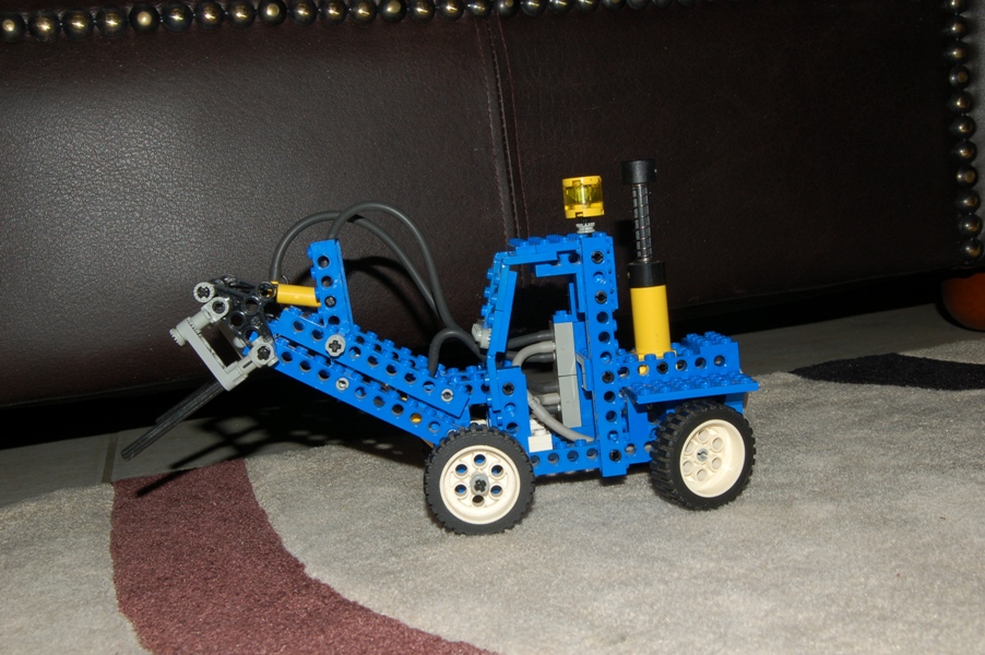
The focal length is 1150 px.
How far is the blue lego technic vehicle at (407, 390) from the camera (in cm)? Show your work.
Opposite edges: (123, 454), (758, 382)
Actual size ≈ 26.4 cm
Size in the image = √((758 − 123)² + (454 − 382)²) = 639 px
Distance = focal length × actual size ÷ size in the image = 1150 × 26.4 ÷ 639 = 47.5 cm
